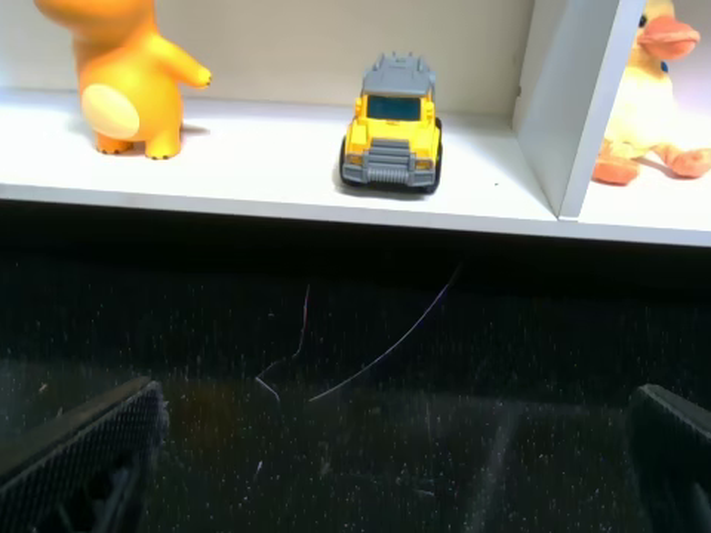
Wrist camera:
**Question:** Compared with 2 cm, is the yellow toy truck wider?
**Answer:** Yes.

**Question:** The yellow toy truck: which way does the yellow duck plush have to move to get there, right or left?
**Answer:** Left.

